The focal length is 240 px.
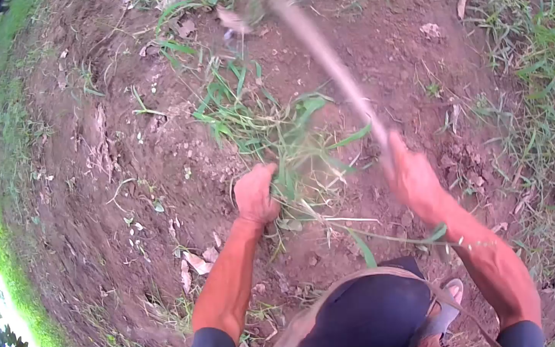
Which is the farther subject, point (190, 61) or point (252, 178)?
point (190, 61)

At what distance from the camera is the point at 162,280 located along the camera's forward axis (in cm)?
65.5

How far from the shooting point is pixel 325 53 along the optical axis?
0.416 metres

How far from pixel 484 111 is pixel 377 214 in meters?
0.372

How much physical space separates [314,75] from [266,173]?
228 mm

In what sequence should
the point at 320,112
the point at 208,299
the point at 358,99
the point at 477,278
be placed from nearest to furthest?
1. the point at 477,278
2. the point at 208,299
3. the point at 358,99
4. the point at 320,112

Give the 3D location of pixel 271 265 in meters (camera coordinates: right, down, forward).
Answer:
(-0.019, 0.218, 0.532)

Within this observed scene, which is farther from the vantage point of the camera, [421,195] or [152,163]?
[152,163]

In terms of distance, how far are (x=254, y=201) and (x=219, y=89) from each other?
254 mm

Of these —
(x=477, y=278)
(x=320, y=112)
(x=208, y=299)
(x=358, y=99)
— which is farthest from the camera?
(x=320, y=112)

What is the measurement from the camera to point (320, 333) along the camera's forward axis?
0.313m

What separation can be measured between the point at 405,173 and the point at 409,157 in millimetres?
26

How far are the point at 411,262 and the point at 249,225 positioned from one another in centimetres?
30.2

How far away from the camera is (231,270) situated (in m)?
0.358

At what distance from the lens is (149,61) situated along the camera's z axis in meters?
0.499

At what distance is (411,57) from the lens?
0.394 metres

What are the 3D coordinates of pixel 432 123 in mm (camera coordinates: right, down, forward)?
(330, -113, 422)

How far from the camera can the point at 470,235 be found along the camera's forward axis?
234 mm

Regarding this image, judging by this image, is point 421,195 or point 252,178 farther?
point 252,178

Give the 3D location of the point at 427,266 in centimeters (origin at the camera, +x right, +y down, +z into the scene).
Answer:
(37.2, 23.5, 47.4)

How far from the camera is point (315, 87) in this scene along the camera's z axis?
459 millimetres

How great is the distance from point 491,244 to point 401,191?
0.540ft

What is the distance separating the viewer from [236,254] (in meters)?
0.390
